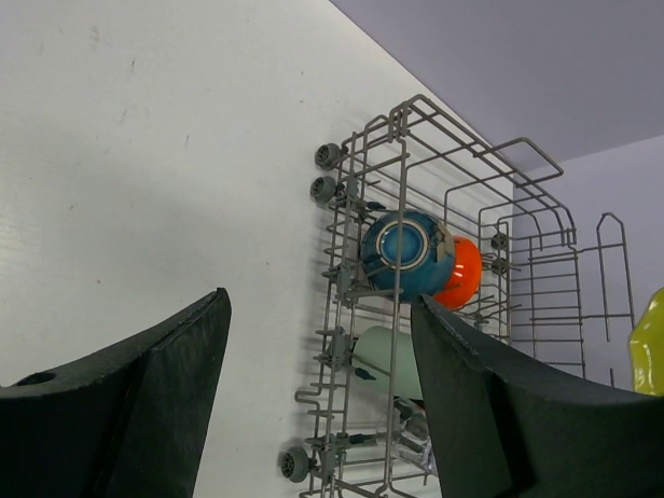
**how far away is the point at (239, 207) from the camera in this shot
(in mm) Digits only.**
484

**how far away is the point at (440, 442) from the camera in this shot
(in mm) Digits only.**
109

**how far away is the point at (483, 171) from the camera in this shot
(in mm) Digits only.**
867

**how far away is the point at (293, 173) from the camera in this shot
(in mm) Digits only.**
542

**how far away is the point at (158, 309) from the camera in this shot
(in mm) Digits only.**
409

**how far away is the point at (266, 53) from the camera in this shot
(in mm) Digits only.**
538

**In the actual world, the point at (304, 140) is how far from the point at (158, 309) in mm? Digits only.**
285

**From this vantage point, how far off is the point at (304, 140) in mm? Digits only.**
560

